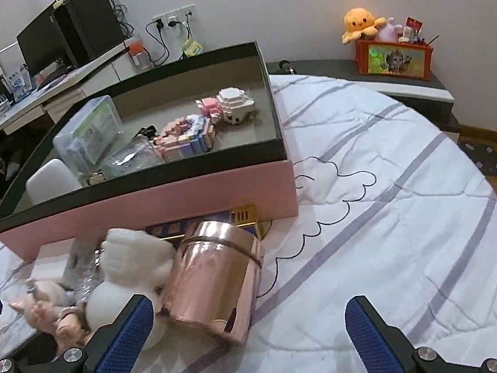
> I'm curious, is the rose-gold tin near (215, 281) wider than 2 cm?
Yes.
> Relative to the pink pig figurine near (49, 303), which way is the white figurine near (129, 268) in the photo: right or left?
Right.
> Looking through the camera, how would the orange toy box near (393, 60) have to move, left/right, up/down and forward/back, to end up at the rose-gold tin near (215, 281)? Use cm.
Left by 60.4 cm, then down by 69.6 cm, then back by 71.5 cm.
> Is the orange toy box near (393, 60) at a smaller or larger distance from the camera than the pink pig figurine near (49, 303)? Say closer or farther.
Farther.
> vertically in the picture, does the white figurine near (129, 268) go down or up to reach the orange toy box near (393, 60)?
Up.
> The orange toy box near (393, 60) remains still. In the picture, must the pink pig figurine near (49, 303) travel down or up to get to it?
Up.
> How does the white figurine near (129, 268) compare with the orange toy box near (393, 60) in distance from the camera? Answer farther or closer.
Closer.
